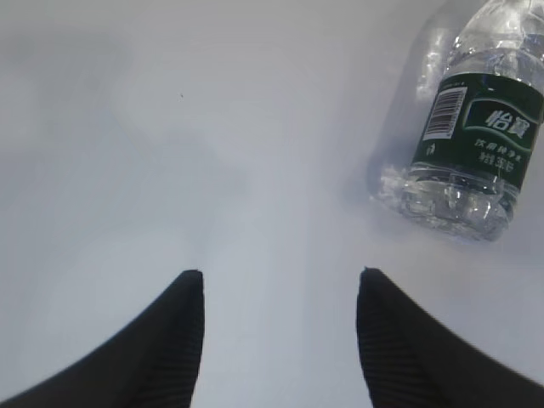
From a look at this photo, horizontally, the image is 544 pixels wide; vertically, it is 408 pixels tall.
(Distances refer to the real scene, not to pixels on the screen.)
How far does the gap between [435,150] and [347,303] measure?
113mm

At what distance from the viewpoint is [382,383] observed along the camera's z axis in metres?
0.098

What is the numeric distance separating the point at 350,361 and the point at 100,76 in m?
0.267

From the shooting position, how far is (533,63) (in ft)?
0.762

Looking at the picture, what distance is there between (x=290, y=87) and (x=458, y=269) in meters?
0.166

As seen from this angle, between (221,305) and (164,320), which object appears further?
(221,305)

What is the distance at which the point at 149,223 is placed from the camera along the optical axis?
11.61 inches

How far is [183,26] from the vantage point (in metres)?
0.310

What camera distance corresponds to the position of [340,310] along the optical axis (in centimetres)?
27.5

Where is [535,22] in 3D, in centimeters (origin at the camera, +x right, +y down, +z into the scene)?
(15.1, -9.6, 24.1)

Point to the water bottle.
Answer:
(473, 136)

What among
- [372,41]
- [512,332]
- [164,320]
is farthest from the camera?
[372,41]

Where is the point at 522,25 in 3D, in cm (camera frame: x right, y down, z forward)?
(14.2, -9.3, 24.0)

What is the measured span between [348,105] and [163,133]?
133mm

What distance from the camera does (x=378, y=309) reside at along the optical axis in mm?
99

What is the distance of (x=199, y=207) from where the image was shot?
11.52 inches

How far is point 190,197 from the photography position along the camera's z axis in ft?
0.965

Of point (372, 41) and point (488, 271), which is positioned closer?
point (488, 271)
